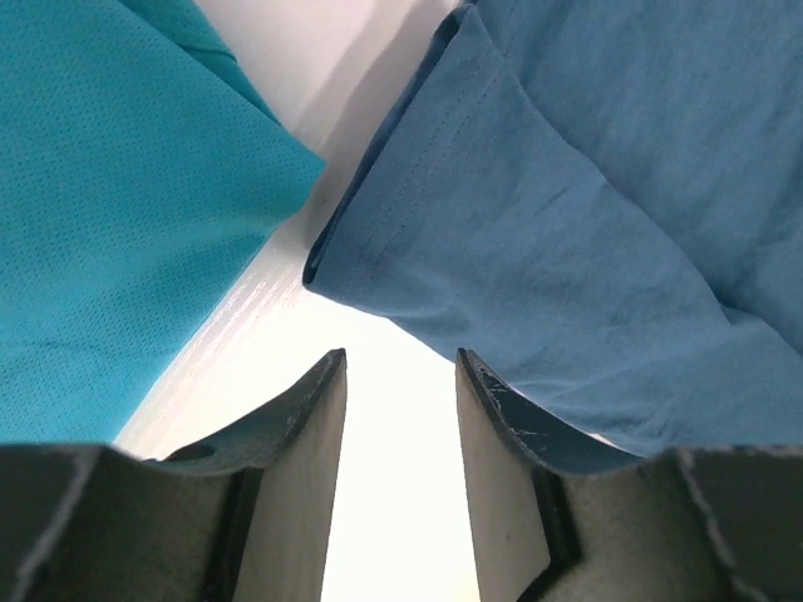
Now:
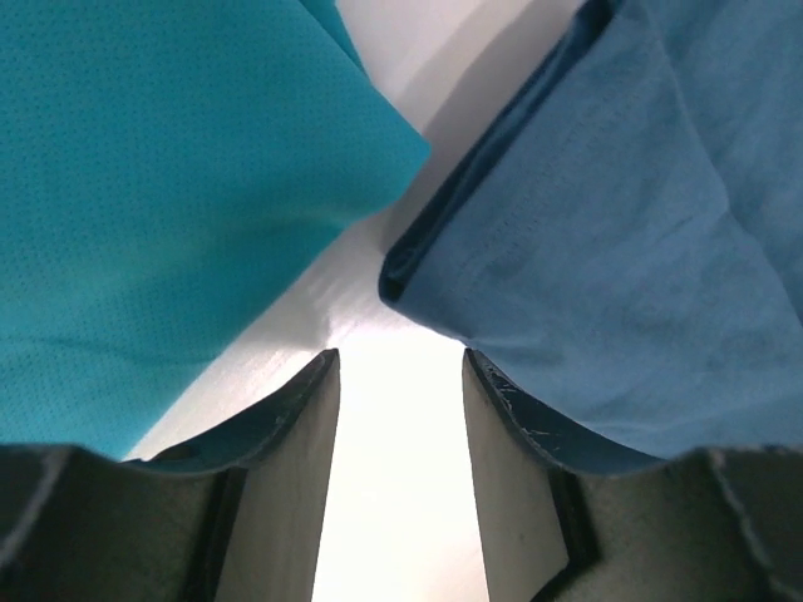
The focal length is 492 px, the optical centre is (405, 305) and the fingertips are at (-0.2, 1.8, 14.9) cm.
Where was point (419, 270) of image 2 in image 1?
[325, 256]
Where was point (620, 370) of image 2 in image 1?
[526, 330]
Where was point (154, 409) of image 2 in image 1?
[130, 397]
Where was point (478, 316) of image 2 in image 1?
[386, 292]
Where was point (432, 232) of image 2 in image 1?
[334, 224]
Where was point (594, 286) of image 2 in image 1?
[485, 257]
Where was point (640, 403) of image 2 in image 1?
[554, 360]
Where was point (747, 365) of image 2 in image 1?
[651, 318]
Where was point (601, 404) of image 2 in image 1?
[519, 363]
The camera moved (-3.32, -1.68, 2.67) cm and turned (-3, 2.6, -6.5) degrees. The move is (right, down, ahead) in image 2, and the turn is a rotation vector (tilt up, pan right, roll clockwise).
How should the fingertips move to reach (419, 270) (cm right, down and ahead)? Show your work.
Match in image 1: (325, 256)
Lens distortion: small
Without the rotation = (325, 256) rotated by (3, -2.6, 6.5) degrees = (309, 219)
Disparity in x = 309 - 419 = -110 px
Pixels from centre = 309 - 405 = -96 px
Depth = (focal length · move right - pixels from centre · move ahead) / disparity = (492 · (-3.32) - (-96) · 2.67) / (-110) = (-1633.44 - (-256.32)) / (-110) = -1377.12 / (-110) = 12.5 cm
Right of the camera = (x - centre x) · depth / focal length = (419 - 405) · 12.5 / 492 = 0.4 cm
Down from the camera = (y - centre y) · depth / focal length = (270 - 305) · 12.5 / 492 = -0.9 cm
Offset = (right, down, depth) - fingertips = (0.4, -0.9, 12.5) - (-0.2, 1.8, 14.9) = (0.6, -2.7, -2.4) cm
Is that point where the fingertips would close? no
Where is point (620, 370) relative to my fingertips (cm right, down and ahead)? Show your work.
Match in image 1: (526, 330)
Lens distortion: small
Without the rotation = (526, 330) rotated by (3, -2.6, 6.5) degrees = (500, 316)
Disparity in x = 500 - 620 = -120 px
Pixels from centre = 500 - 405 = 95 px
Depth = (focal length · move right - pixels from centre · move ahead) / disparity = (492 · (-3.32) - 95 · 2.67) / (-120) = (-1633.44 - 253.65) / (-120) = -1887.09 / (-120) = 15.7 cm
Right of the camera = (x - centre x) · depth / focal length = (620 - 405) · 15.7 / 492 = 6.9 cm
Down from the camera = (y - centre y) · depth / focal length = (370 - 305) · 15.7 / 492 = 2.1 cm
Offset = (right, down, depth) - fingertips = (6.9, 2.1, 15.7) - (-0.2, 1.8, 14.9) = (7.1, 0.3, 0.8) cm
Is that point where the fingertips would close? no
